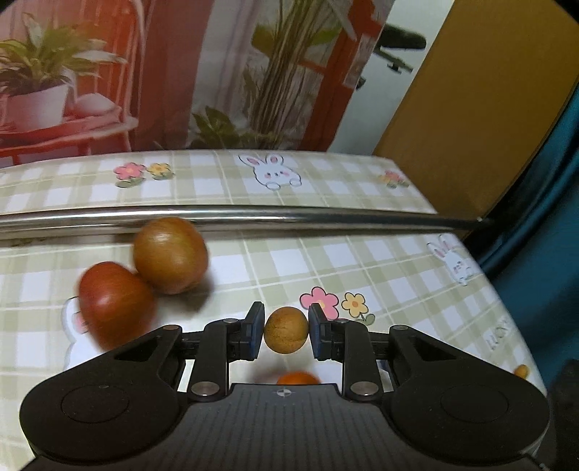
How far into the scene is the larger tan oval fruit near 170,255, counting from the camera (cm)? Format: JSON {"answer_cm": 18.2}
Compute the depth of the checked tablecloth near 380,261 in camera coordinates. Give it in cm. Format: JSON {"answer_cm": 32.7}
Find the depth of the metal rail near 290,213. Give it in cm. Format: JSON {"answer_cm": 29.1}
Can you tell how far the surface at 292,452 is from the camera (cm)? Format: JSON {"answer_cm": 4.1}
How far is the red-brown oval fruit near 116,302 away from the larger tan oval fruit near 170,255 (cm)? Format: JSON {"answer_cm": 5.3}
Tell me the distance from the viewpoint to the surface at 229,302. Give it in cm. Format: JSON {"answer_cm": 23.3}
What's the distance from my viewpoint to the red-brown oval fruit near 116,302 (cm)? Format: JSON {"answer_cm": 14.5}
The orange fruit near 298,379 vs the small tan-brown round fruit near 286,329: how much deeper into the scene is the first (cm)? Format: JSON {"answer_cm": 4.2}
